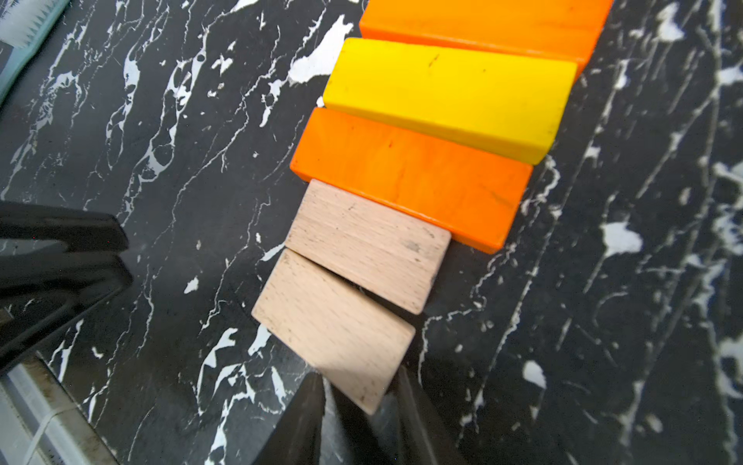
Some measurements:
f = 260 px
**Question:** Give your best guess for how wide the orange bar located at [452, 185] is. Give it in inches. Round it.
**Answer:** roughly 1 in

